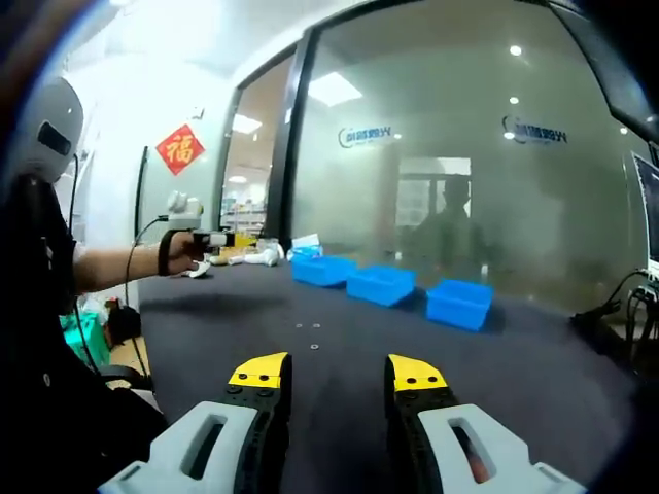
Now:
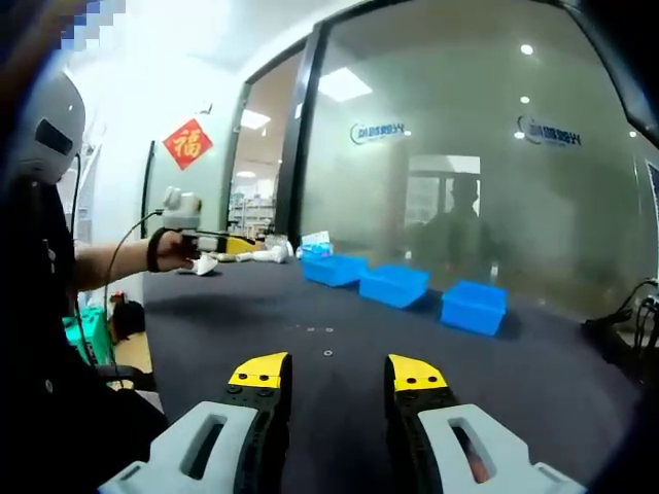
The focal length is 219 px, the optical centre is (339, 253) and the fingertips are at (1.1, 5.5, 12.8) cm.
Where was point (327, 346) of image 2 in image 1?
[315, 342]
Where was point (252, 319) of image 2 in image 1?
[247, 320]
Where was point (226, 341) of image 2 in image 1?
[221, 341]
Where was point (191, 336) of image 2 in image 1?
[187, 337]
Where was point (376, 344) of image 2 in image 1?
[365, 342]
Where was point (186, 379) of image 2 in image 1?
[184, 378]
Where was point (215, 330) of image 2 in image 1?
[211, 332]
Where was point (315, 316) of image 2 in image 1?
[307, 316]
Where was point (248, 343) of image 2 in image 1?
[243, 343]
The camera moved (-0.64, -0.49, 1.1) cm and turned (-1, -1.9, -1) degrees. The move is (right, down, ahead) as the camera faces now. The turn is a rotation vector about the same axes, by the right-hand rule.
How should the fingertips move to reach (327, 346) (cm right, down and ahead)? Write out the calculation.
Match in image 1: (315, 342)
Lens distortion: small
Corrected for the turn = (315, 342) rotated by (1, 1.9, 1) degrees = (321, 337)
Disparity in y = 337 - 346 = -9 px, too small to triangulate
Estimated depth ≈ 26.5 cm
Right of the camera ≈ -1.6 cm
Down from the camera ≈ 12.1 cm
From the fingertips = (right, down, depth) - fingertips = (-1.6, 12.1, 26.5) - (1.1, 5.5, 12.8) = (-2.7, 6.6, 13.7) cm
Would closing now pinch that exact spot? no
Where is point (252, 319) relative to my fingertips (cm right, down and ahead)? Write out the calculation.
Match in image 1: (247, 320)
Lens distortion: small
Corrected for the turn = (247, 320) rotated by (1, 1.9, 1) degrees = (255, 313)
Disparity in y = 313 - 319 = -6 px, too small to triangulate
Estimated depth ≈ 31.4 cm
Right of the camera ≈ -13.7 cm
Down from the camera ≈ 10.4 cm
From the fingertips = (right, down, depth) - fingertips = (-13.7, 10.4, 31.4) - (1.1, 5.5, 12.8) = (-14.8, 4.9, 18.6) cm
Would closing now pinch that exact spot? no
